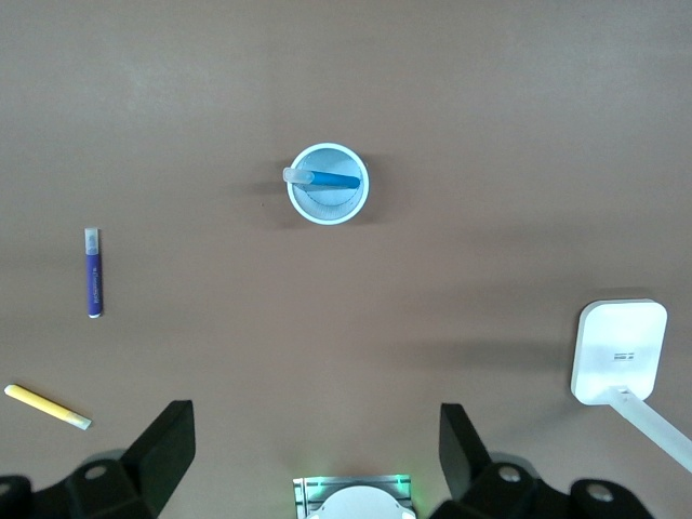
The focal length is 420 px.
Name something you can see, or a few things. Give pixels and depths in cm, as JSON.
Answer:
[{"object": "blue marker", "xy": [327, 180], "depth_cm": 49.1}, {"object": "light blue cup", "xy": [330, 209], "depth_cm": 54.6}]

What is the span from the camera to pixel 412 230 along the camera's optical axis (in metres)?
0.576

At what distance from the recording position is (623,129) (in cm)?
53.8

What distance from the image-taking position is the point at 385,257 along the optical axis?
587 mm

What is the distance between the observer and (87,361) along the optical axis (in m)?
0.634

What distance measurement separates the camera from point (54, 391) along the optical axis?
649mm

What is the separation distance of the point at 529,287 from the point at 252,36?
1.634ft

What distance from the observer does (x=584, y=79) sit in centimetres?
52.1

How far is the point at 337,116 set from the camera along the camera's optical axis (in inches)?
21.01

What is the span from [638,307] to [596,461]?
28.3cm

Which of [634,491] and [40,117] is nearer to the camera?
[40,117]

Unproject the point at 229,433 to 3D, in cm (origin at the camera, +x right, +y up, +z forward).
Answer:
(-19.1, -27.7, 67.1)

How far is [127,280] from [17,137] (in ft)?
0.746

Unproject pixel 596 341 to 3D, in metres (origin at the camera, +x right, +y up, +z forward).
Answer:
(0.360, -0.116, 0.603)

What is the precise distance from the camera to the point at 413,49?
511 millimetres

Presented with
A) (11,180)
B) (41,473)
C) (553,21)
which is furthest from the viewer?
(41,473)

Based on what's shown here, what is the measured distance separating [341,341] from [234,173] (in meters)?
0.283

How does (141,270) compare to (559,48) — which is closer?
(559,48)
